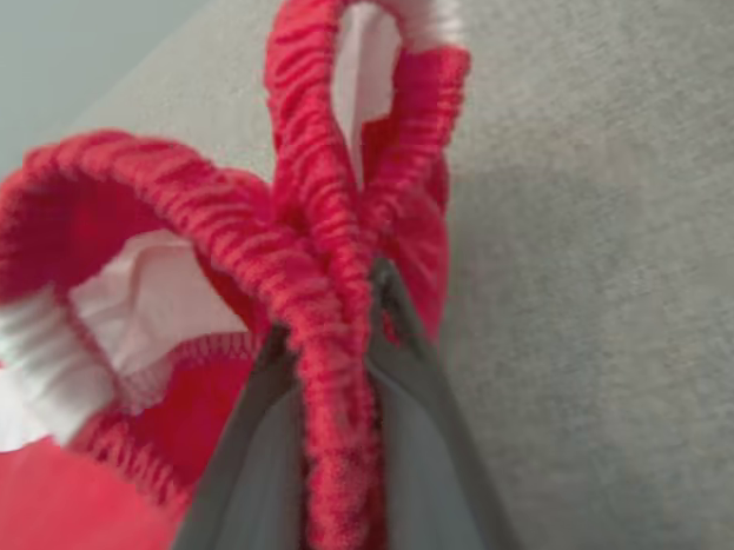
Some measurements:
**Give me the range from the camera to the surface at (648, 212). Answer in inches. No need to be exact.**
6

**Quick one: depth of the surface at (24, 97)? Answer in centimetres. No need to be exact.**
82

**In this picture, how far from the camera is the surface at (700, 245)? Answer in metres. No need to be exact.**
0.13

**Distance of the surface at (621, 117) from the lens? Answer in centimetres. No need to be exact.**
16

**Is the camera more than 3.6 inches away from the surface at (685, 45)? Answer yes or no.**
yes

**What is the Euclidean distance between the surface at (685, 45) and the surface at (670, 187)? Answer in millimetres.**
42

